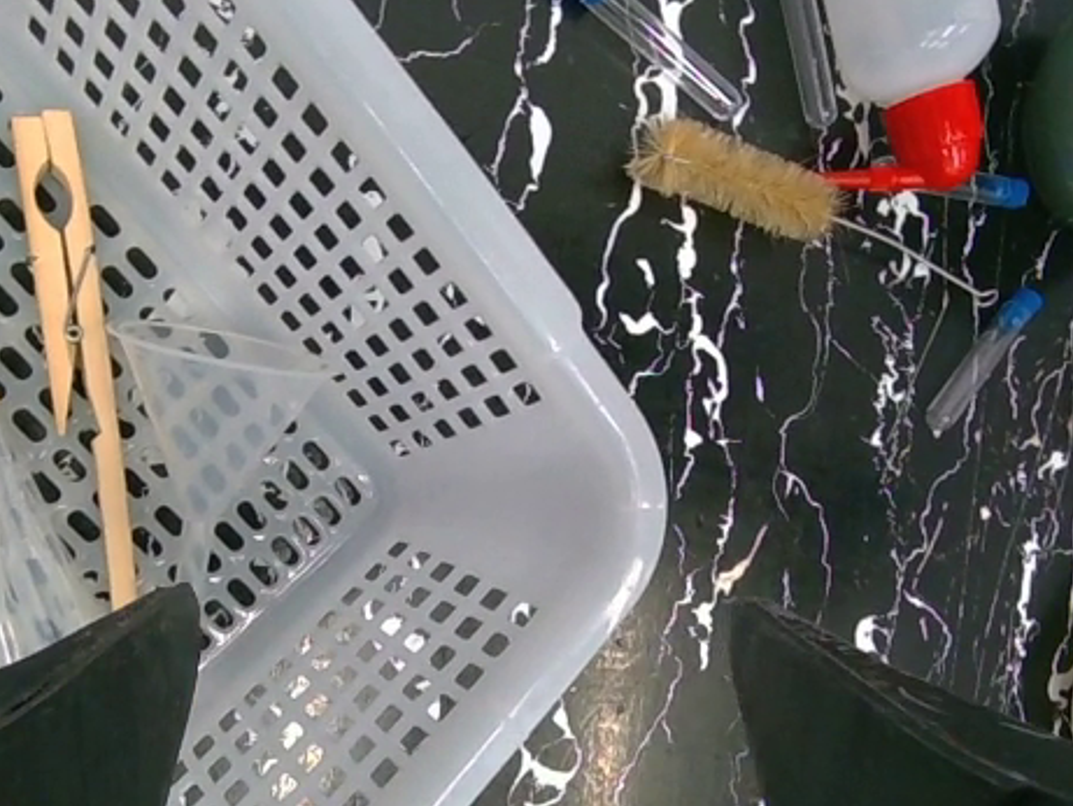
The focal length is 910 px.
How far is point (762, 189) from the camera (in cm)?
35.1
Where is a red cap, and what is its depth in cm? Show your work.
Location: (934, 129)
Endpoints: (893, 106), (917, 188)
Size in the image = sqrt((917 - 893)^2 + (188 - 106)^2) = 85 px
Real size ≈ 3.5 cm
Depth = focal length * real size / size in the image = 910 * 3.5 / 85 = 37.5 cm
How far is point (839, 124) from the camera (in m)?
0.388
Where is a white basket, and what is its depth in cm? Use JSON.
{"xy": [448, 534], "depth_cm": 27.8}
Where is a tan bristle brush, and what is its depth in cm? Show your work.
Location: (692, 161)
Endpoints: (806, 241), (828, 180)
Size in the image = sqrt((828 - 806)^2 + (241 - 180)^2) = 65 px
Real size ≈ 2.5 cm
Depth = focal length * real size / size in the image = 910 * 2.5 / 65 = 35.0 cm
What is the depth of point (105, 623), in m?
0.124
